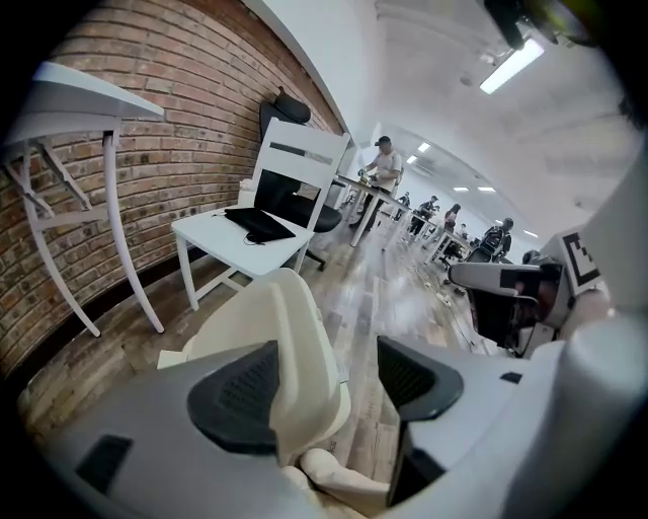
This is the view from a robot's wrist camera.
Question: Tell me how far into the scene the spot at (367, 140) sits, measured from the camera. I need it in m.
Answer: 2.25 m from the camera.

Question: How far away does the spot at (431, 205) sit from the point where this was shot in m?
Answer: About 4.03 m.

Question: Depth of the spot at (331, 189) from the viewer in m?
Answer: The depth is 2.82 m.

